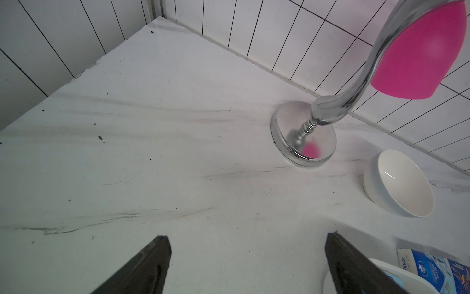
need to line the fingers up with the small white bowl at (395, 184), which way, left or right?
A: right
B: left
A
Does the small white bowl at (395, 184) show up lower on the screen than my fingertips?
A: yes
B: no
B
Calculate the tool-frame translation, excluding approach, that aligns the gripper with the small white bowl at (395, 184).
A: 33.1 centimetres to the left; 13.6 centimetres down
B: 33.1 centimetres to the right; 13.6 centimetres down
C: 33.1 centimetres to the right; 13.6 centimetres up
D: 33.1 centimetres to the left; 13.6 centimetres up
B
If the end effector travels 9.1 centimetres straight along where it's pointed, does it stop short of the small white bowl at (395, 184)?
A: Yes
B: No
A
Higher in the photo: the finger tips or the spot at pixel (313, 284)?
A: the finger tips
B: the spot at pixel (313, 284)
A
